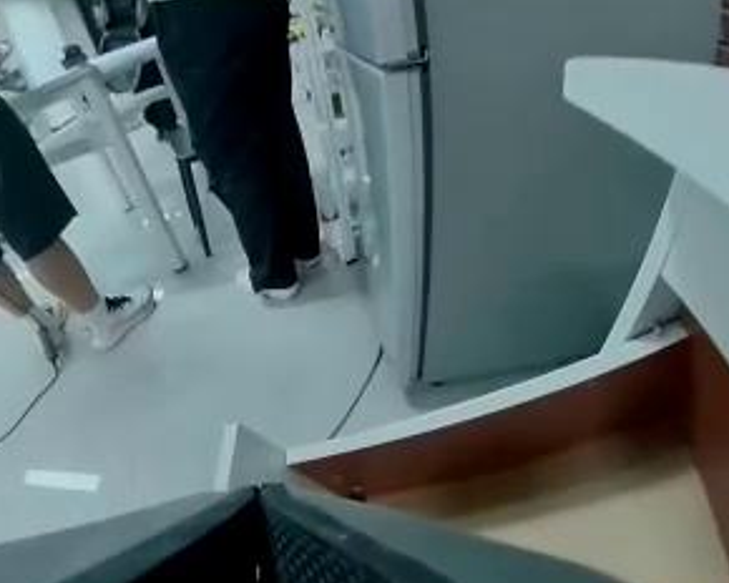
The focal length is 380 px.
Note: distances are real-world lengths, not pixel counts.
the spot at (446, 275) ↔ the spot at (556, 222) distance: 20.2 centimeters
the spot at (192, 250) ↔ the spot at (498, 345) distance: 114.9 centimeters
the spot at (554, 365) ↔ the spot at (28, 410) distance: 148.6 centimeters
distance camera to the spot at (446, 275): 65.4 centimeters
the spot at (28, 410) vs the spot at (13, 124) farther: The spot at (28, 410)
